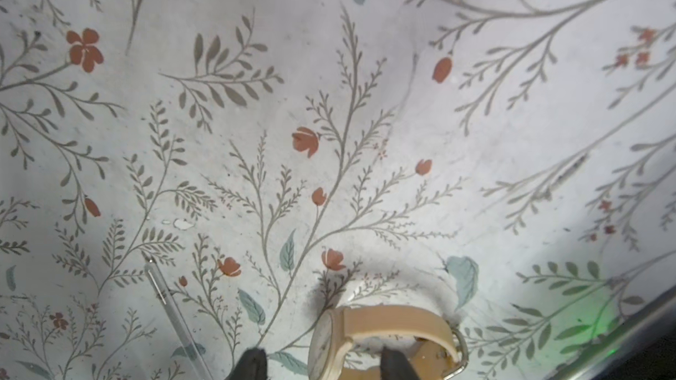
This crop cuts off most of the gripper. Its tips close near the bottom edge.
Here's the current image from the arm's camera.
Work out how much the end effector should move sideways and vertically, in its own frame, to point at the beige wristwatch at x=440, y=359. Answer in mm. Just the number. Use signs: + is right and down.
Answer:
54, 65
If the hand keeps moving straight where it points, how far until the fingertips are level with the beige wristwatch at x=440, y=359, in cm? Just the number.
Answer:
5.1
